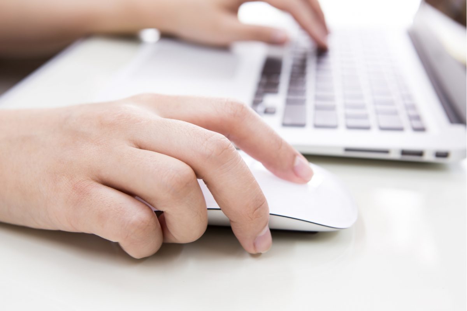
Calculate the distance from the laptop keyboard @ (341, 86) to the white computer mouse @ (296, 201).
1) 13 centimeters 2) 27 centimeters
Answer: 1) 13 centimeters
Estimate the camera's range to the laptop keyboard @ (341, 86).
1) 139 centimeters 2) 41 centimeters 3) 93 centimeters 4) 62 centimeters
Answer: 2) 41 centimeters
Need depth of the white computer mouse @ (296, 201) from the camera.
1) 31 centimeters 2) 19 centimeters 3) 12 centimeters
Answer: 1) 31 centimeters
